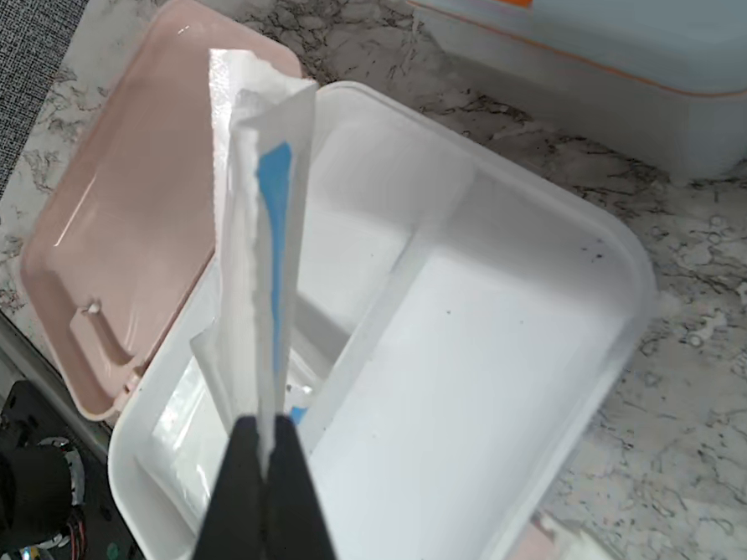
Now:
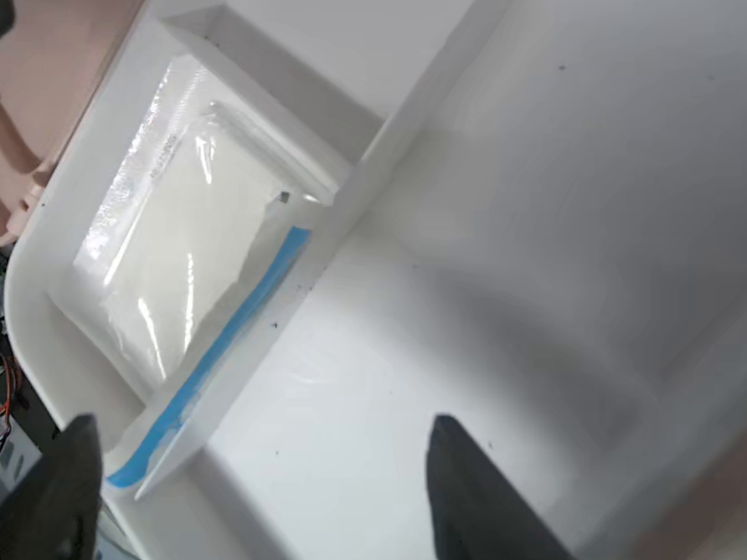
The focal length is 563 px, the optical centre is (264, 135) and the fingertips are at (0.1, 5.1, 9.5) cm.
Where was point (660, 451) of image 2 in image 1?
[499, 551]
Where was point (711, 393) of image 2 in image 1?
[524, 511]
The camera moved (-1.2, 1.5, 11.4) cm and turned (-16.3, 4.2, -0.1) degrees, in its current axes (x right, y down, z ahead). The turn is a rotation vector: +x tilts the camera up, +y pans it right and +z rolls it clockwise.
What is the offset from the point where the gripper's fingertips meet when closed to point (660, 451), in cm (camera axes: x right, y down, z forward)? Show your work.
In image 1: (499, 551)
Lens distortion: small
With the camera's turn undone = (499, 551) rotated by (16.3, -4.2, 0.1) degrees = (422, 335)
Shift in x = 422 - 660 = -238 px
Pixels from centre = 422 - 264 = 158 px
Depth = (focal length * move right - pixels from centre * move ahead) / shift = (563 * (-1.2) - 158 * 11.4) / (-238) = (-675.6 - 1801.2) / (-238) = -2476.8 / (-238) = 10.4 cm
Right of the camera ~ 7.3 cm
Down from the camera ~ 5.5 cm
Offset = (right, down, depth) - fingertips = (7.3, 5.5, 10.4) - (0.1, 5.1, 9.5) = (7.2, 0.4, 0.9) cm
Would the fingertips close on that exact spot? no
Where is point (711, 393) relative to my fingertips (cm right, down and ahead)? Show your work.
In image 1: (524, 511)
Lens distortion: small
With the camera's turn undone = (524, 511) rotated by (16.3, -4.2, 0.1) degrees = (446, 305)
Shift in x = 446 - 711 = -265 px
Pixels from centre = 446 - 264 = 182 px
Depth = (focal length * move right - pixels from centre * move ahead) / shift = (563 * (-1.2) - 182 * 11.4) / (-265) = (-675.6 - 2074.8) / (-265) = -2750.4 / (-265) = 10.4 cm
Right of the camera ~ 8.3 cm
Down from the camera ~ 4.5 cm
Offset = (right, down, depth) - fingertips = (8.3, 4.5, 10.4) - (0.1, 5.1, 9.5) = (8.2, -0.6, 0.9) cm
Would the fingertips close on that exact spot? no
